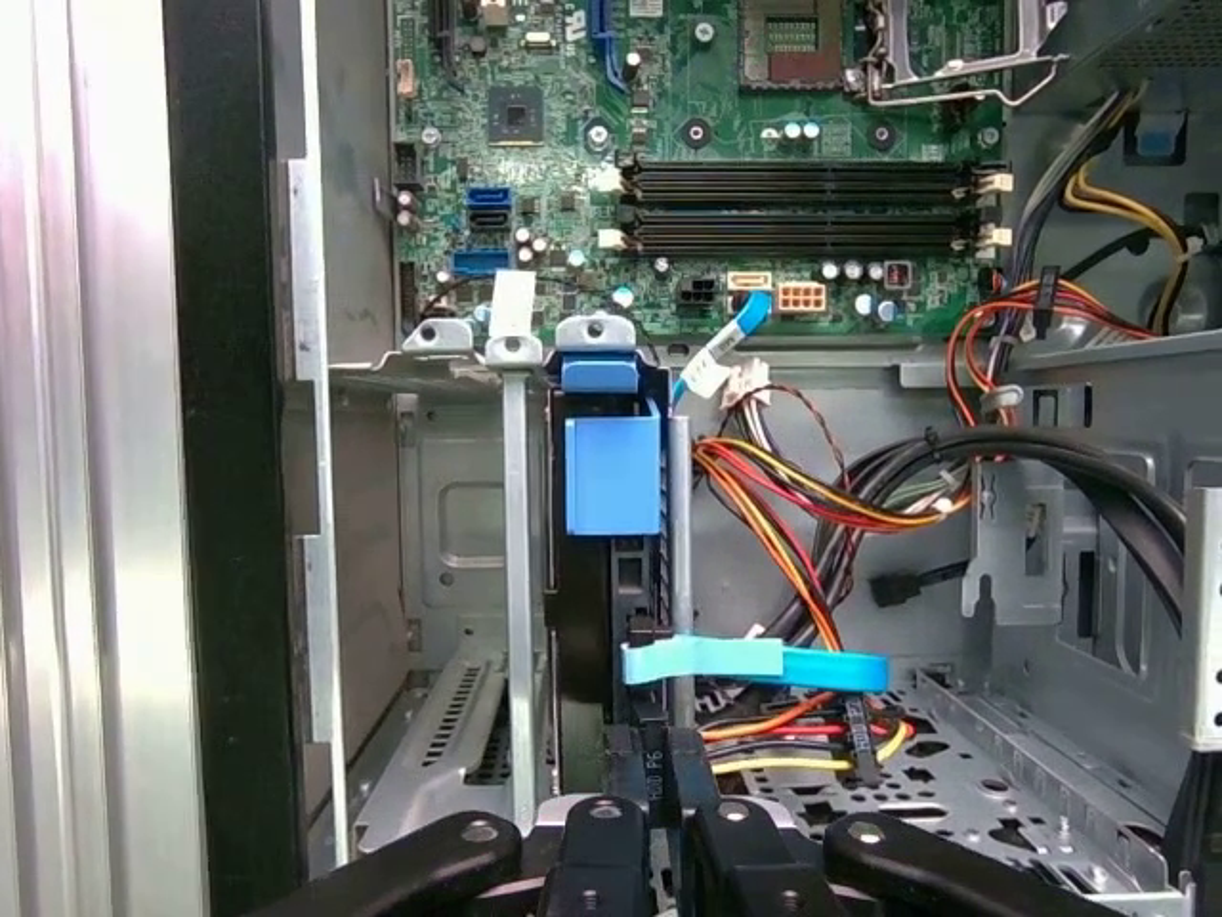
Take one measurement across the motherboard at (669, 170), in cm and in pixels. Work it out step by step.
True size ≈ 23.4 cm
Edge pixels: (396, 170), (995, 170)
Apparent size = 995 − 396 = 599 px
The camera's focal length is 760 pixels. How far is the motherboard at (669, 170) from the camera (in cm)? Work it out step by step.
Distance = focal length × true size ÷ apparent size = 760 × 23.4 ÷ 599 = 29.7 cm
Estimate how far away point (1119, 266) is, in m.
0.32
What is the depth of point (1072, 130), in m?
0.32
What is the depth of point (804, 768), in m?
0.25
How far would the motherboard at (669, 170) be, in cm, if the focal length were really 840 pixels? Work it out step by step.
Distance = focal length × true size ÷ apparent size = 840 × 23.4 ÷ 599 = 32.8 cm
